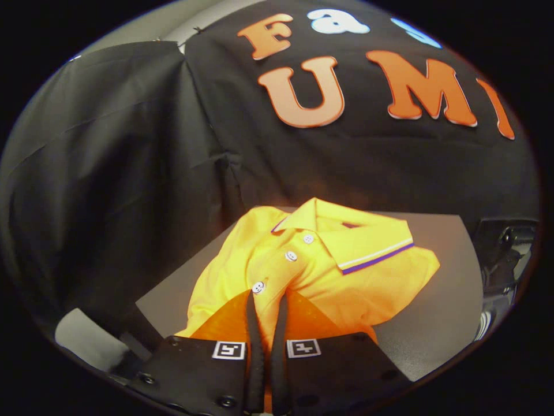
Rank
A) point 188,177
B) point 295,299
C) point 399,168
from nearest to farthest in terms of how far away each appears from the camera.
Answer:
point 295,299, point 399,168, point 188,177

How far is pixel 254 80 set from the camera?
2.172ft

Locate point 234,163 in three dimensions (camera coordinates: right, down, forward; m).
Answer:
(-0.218, -0.270, 0.945)

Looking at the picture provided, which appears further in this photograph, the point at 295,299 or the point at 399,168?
the point at 399,168

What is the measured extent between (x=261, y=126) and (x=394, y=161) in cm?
59.0

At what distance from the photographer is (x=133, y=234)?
524mm

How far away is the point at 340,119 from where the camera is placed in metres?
0.609

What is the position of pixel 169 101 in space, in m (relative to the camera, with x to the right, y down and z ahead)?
(-0.467, -0.557, 0.612)

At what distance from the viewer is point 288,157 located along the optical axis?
82.4 cm

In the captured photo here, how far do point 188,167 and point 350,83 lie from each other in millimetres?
757

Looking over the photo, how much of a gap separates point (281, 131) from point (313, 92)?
0.803 ft

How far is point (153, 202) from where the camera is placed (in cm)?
59.5

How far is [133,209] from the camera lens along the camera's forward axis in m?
0.520

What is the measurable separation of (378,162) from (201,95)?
897 mm

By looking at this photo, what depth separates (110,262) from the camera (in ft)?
1.419

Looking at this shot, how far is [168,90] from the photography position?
596 mm

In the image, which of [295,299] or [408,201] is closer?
[295,299]

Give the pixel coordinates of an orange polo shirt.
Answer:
(331, 271)
